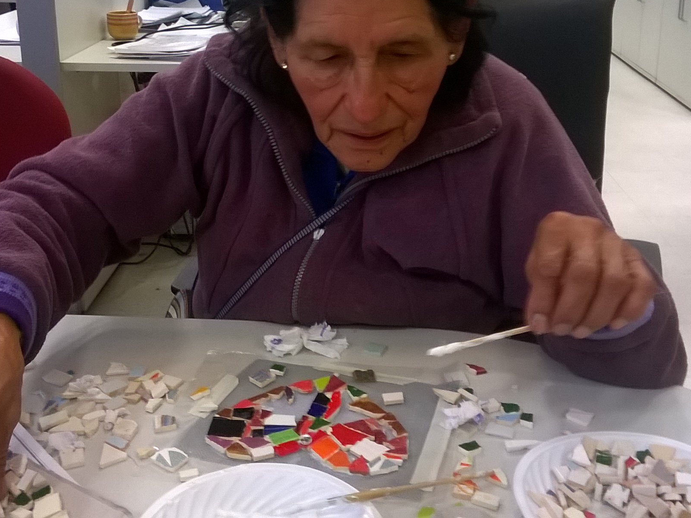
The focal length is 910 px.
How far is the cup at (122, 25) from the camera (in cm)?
291.0
